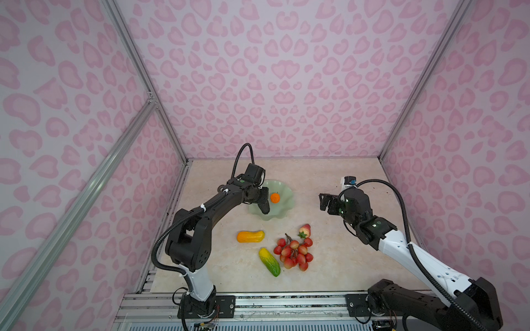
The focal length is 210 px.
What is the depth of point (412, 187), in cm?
101.8
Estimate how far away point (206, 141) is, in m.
1.17
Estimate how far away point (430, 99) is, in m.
0.90
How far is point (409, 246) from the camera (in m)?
0.50
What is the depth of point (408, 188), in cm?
105.7
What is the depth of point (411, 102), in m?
0.97
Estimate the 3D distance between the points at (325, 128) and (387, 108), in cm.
31.1
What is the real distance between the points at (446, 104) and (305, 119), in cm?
58.2
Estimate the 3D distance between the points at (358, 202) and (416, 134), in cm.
66.2
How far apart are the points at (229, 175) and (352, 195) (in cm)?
72.9
